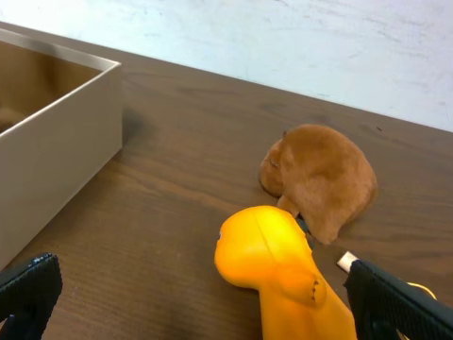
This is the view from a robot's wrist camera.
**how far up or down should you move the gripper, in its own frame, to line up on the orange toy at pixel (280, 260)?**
6.3 centimetres down

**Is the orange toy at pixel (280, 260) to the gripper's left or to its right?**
right

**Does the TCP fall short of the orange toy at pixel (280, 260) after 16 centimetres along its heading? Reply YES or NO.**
NO

